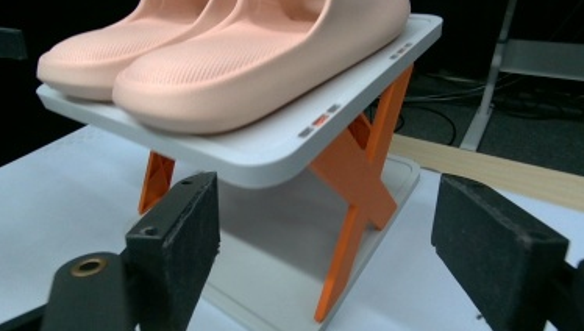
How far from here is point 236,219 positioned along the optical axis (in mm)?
360

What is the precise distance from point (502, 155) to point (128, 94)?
5.483 feet

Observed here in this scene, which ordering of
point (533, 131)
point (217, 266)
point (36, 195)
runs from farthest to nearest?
point (533, 131), point (36, 195), point (217, 266)

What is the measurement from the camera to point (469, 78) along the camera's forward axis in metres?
2.077

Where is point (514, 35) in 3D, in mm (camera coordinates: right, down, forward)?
(1027, -602, 1555)

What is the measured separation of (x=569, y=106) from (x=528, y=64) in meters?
0.443

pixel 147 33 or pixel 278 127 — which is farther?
pixel 147 33

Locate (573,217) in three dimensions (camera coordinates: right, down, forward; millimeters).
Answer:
(272, 51, 323)

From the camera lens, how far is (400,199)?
14.02 inches

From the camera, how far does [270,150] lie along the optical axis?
0.154m

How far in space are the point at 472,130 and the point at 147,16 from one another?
5.374ft

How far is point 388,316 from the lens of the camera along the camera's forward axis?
267mm

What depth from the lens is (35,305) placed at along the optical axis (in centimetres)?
31.1

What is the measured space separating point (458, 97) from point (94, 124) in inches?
79.60

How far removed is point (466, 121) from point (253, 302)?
69.07 inches

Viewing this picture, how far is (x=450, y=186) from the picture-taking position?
9.2cm

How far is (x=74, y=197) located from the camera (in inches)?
17.21

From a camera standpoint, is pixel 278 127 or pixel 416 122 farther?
pixel 416 122

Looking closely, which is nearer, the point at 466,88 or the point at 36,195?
the point at 36,195

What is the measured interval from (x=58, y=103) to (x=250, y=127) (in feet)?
0.526

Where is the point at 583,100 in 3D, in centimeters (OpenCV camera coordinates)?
(151.1, -33.6, 174.4)

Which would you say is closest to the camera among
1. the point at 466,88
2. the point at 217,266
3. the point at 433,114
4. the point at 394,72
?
the point at 394,72

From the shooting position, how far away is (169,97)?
16.0cm
